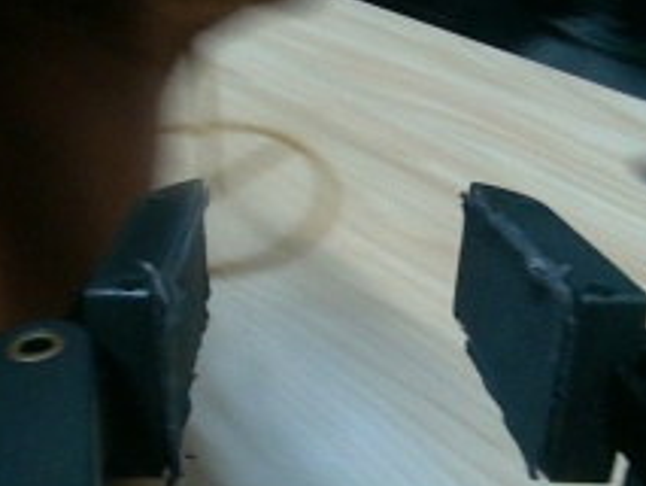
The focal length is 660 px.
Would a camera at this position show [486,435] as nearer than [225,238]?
Yes

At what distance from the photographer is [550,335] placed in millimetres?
77

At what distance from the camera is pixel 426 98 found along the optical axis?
0.54 meters

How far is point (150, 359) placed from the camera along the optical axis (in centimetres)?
7.3

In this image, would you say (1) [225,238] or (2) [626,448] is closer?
(2) [626,448]

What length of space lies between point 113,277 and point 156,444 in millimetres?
21

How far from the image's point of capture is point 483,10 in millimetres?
1653

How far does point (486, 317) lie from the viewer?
9.4 cm

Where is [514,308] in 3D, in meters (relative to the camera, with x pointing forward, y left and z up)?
(0.086, -0.024, -0.008)

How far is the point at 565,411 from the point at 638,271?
351 mm

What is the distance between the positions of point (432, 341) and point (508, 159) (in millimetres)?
182

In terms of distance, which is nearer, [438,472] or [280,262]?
[438,472]

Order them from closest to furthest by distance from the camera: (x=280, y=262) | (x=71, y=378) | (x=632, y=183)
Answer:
(x=71, y=378) < (x=280, y=262) < (x=632, y=183)

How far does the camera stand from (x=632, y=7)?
1.83 m

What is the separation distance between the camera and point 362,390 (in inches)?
12.94

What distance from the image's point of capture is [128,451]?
0.252 feet

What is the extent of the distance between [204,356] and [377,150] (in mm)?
216

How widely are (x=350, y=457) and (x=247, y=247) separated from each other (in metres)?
0.15

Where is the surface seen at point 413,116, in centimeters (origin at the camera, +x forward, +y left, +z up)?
(51.7, -7.0, 9.9)

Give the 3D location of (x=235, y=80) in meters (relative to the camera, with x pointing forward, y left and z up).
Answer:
(0.558, 0.076, 0.140)

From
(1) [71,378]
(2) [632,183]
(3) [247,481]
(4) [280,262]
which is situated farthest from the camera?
(2) [632,183]

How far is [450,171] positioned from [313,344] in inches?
7.06

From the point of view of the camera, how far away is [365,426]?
31.4cm
